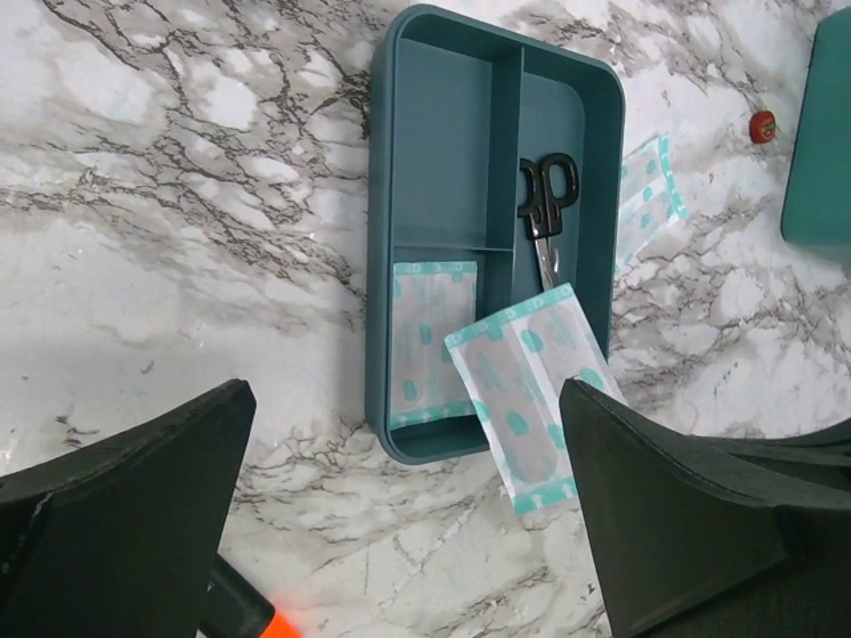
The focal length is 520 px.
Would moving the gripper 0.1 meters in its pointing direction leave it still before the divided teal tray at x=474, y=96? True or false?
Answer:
true
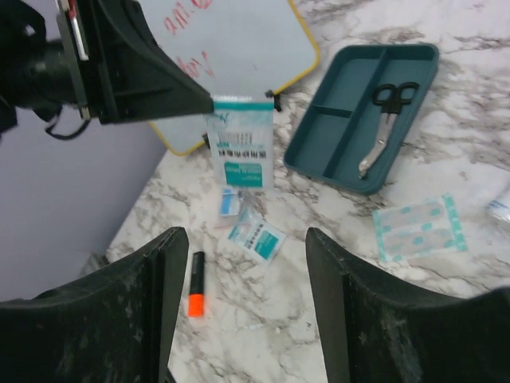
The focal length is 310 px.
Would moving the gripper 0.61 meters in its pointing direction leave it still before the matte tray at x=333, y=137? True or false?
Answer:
false
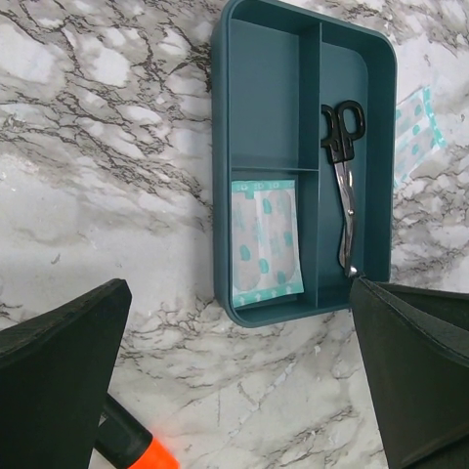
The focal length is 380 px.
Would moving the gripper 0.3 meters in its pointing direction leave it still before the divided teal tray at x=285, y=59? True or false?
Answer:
false
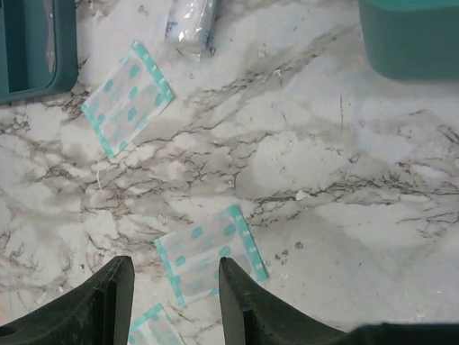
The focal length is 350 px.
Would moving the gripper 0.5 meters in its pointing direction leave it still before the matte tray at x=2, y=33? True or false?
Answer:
false
